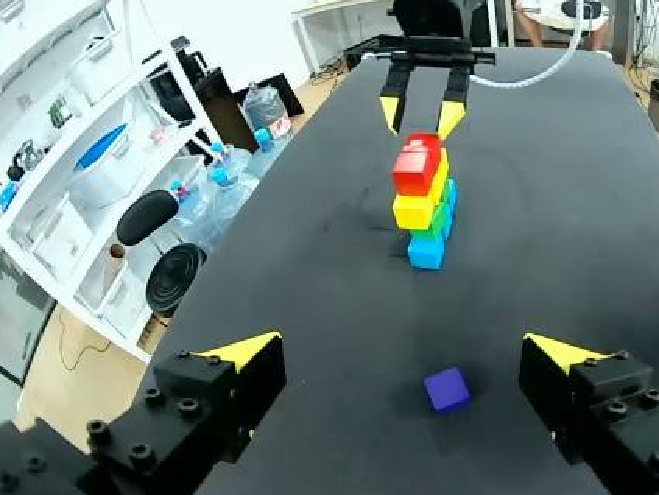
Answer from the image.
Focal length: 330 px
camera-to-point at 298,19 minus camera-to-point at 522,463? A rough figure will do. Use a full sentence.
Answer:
Compared with the point at 522,463, the point at 298,19 is farther from the lens by 228 cm.
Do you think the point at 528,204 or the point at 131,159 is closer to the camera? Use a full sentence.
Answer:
The point at 528,204 and the point at 131,159 differ in depth, and the closer of them is the point at 528,204.
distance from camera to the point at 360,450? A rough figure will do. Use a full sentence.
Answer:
The range from the camera to the point at 360,450 is 26 cm.
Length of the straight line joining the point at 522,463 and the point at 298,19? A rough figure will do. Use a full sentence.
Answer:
In the real scene, the point at 522,463 and the point at 298,19 are separated by 323 cm, point to point.
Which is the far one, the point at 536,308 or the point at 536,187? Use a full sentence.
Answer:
As for the point at 536,308 and the point at 536,187, the farther away is the point at 536,187.
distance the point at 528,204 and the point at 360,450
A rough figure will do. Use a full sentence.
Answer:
The straight-line distance between the point at 528,204 and the point at 360,450 is 33 cm.
